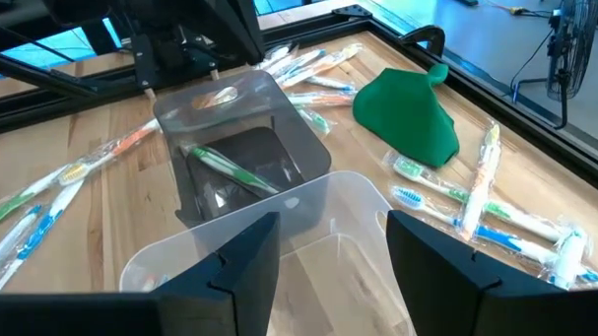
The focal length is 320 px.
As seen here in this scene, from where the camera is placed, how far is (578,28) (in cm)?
144.1

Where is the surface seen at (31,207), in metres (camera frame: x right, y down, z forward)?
(-0.300, 0.044, 0.364)

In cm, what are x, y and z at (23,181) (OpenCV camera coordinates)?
(-33.8, 1.7, 39.8)

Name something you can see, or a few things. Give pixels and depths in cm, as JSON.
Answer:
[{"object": "green toothbrush", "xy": [230, 168], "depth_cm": 37.3}]

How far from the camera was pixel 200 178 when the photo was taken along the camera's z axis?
375 millimetres

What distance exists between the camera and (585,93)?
180.3 centimetres

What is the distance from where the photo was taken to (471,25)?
2.510 m

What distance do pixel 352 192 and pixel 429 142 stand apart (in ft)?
0.448

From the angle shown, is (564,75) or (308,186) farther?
(564,75)

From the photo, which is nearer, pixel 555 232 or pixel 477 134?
pixel 555 232

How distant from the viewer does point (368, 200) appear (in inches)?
10.67

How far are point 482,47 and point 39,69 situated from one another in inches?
101.51

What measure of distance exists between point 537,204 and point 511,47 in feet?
8.064

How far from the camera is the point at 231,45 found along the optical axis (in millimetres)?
194

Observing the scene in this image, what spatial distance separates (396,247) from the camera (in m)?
0.093

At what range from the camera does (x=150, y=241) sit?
326 mm

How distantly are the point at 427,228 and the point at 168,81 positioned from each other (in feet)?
1.667

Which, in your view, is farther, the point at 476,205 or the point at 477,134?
the point at 477,134
